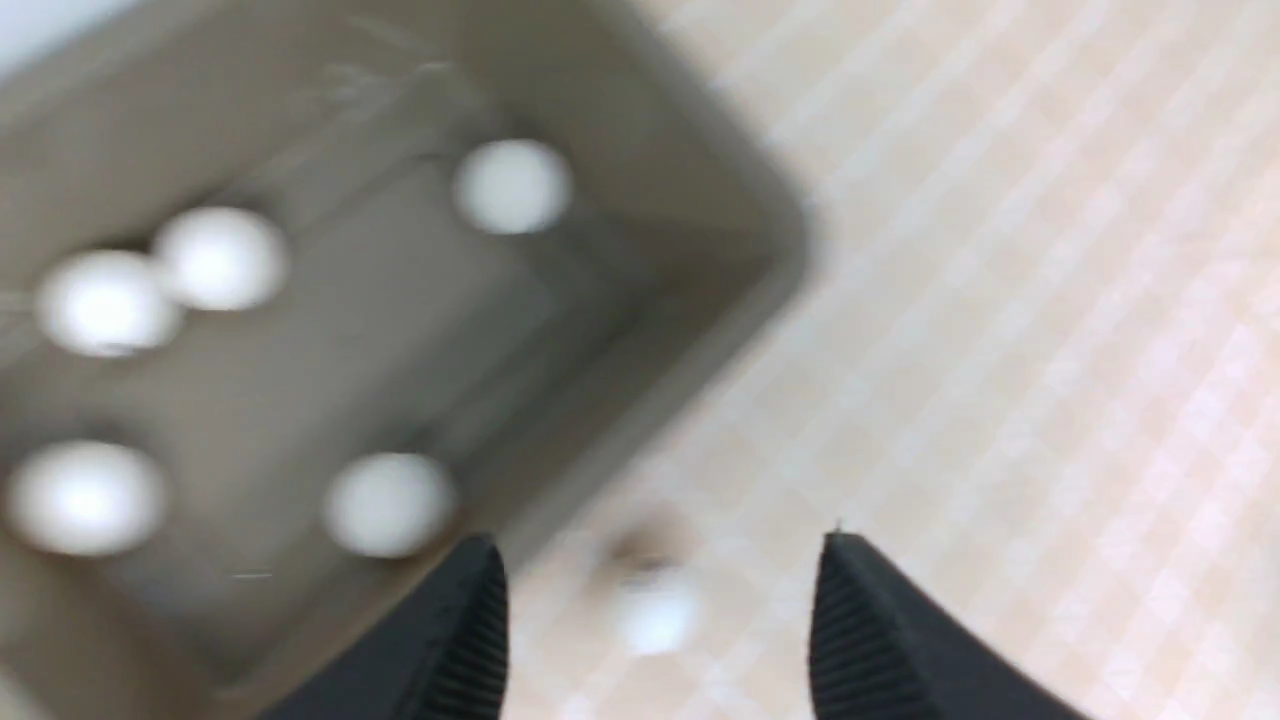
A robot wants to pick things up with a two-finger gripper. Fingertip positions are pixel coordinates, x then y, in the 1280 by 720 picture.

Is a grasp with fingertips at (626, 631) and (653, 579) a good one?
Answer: No

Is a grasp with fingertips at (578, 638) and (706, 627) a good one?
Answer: Yes

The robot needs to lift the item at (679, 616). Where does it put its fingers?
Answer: [[615, 662], [664, 550]]

